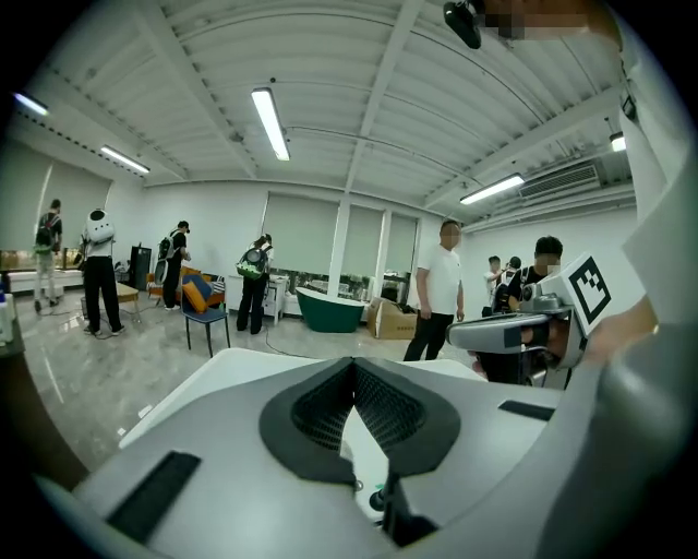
How far from the camera would you say point column 217, row 297 is? -> About 2.52 m
What's the 3D distance point column 344, row 228 to point column 387, row 347? -> About 2.40 m
I want to know how far point column 478, row 335 is from point column 483, row 182. -> About 3.30 m
farther from camera: point column 344, row 228 or point column 483, row 182? -> Point column 344, row 228
Tell me the distance between point column 232, row 224 and point column 217, row 297. -> About 1.53 m
Please report the distance between the lens and point column 478, row 335. -> About 0.12 m
the camera and point column 387, row 347 less than 1 m apart? (Y/N) -> N
